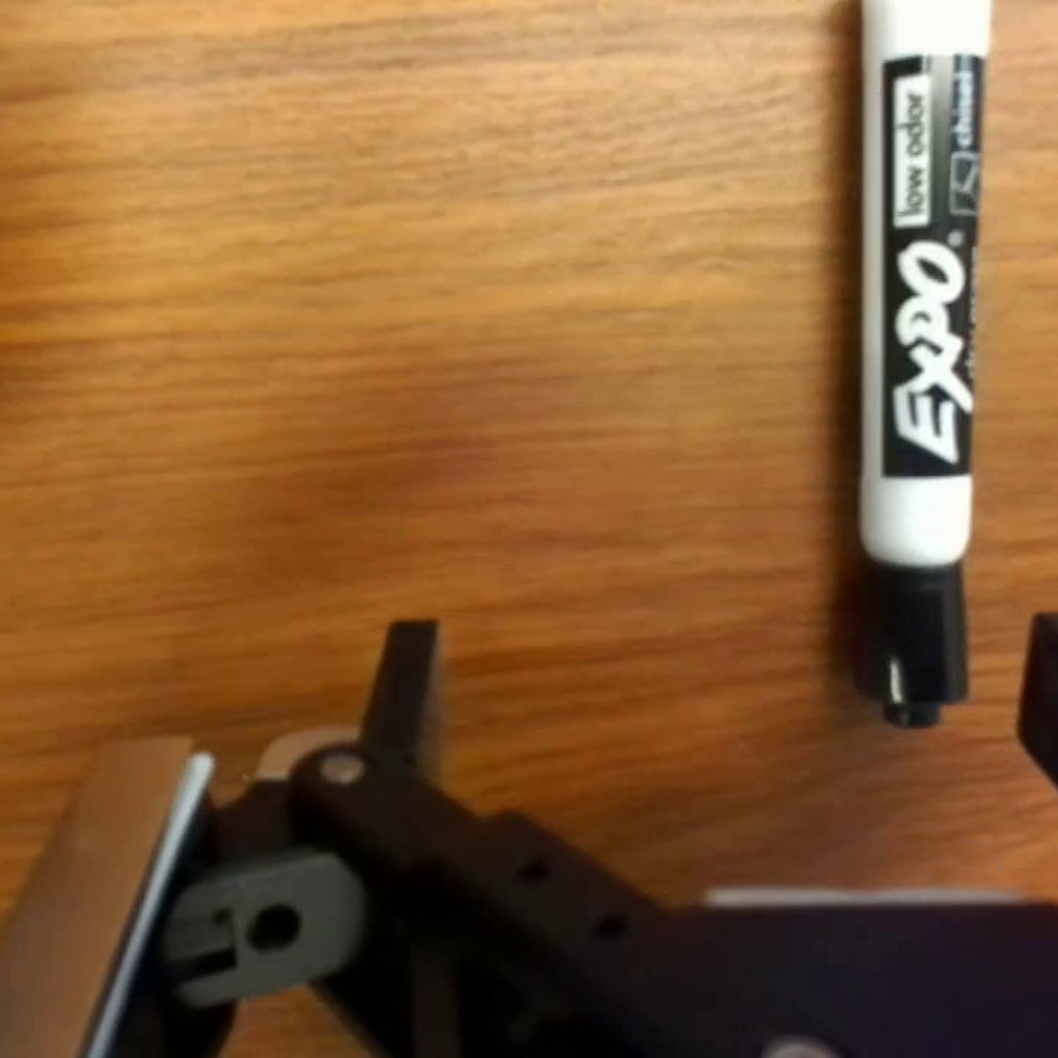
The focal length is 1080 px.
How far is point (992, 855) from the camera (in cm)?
20.6
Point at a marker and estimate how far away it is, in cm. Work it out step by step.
Pixel: (913, 651)
Opposite edges: (864, 362), (973, 363)
Apparent size = √((973 - 864)² + (363 - 362)²) = 109 px
True size ≈ 1.7 cm
Depth = focal length × true size / apparent size = 1080 × 1.7 / 109 = 16.8 cm
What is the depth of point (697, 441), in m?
0.188
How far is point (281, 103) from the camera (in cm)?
17.3
